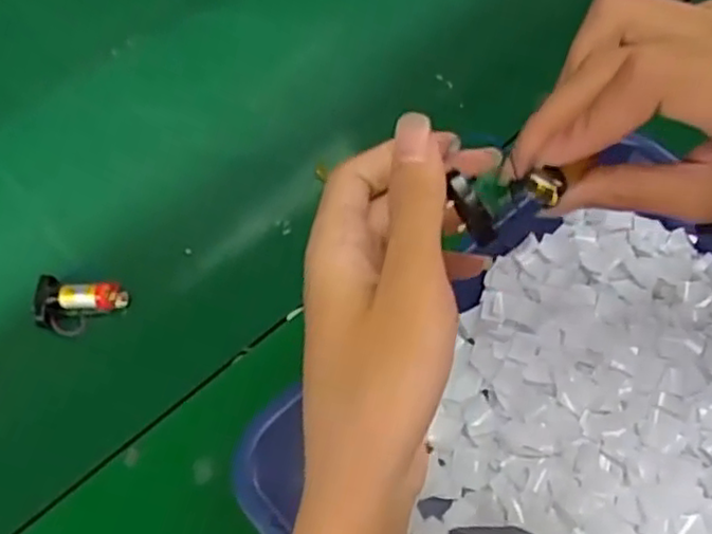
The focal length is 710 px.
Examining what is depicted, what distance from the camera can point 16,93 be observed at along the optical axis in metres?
0.55

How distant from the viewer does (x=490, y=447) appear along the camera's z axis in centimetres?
39.8

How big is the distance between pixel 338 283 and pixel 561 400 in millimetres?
212

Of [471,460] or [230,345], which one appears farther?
[230,345]

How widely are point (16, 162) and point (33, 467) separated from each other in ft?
0.69

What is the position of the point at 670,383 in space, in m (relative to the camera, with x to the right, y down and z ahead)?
(0.185, 0.069, 0.395)

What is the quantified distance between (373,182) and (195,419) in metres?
0.23

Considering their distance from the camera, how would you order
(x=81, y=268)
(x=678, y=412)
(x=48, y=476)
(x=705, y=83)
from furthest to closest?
(x=81, y=268) → (x=48, y=476) → (x=678, y=412) → (x=705, y=83)

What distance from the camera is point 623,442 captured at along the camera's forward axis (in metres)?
0.39

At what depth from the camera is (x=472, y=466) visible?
396 mm

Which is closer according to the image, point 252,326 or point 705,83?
point 705,83

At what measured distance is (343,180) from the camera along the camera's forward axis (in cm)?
27.7

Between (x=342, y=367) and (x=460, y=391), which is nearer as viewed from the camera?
(x=342, y=367)

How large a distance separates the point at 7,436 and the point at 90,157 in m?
0.20

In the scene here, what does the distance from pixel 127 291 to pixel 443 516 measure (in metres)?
0.25

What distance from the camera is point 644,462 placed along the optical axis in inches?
14.92

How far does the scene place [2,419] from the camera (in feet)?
1.51

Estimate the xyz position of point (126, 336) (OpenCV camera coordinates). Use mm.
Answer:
(-143, 45, 477)

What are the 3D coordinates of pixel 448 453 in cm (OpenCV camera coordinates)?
(5.4, 10.8, 40.4)

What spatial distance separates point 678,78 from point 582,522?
253 mm

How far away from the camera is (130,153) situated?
54.0 centimetres

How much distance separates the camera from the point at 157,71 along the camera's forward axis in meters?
0.58

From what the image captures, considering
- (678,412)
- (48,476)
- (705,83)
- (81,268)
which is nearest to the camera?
(705,83)
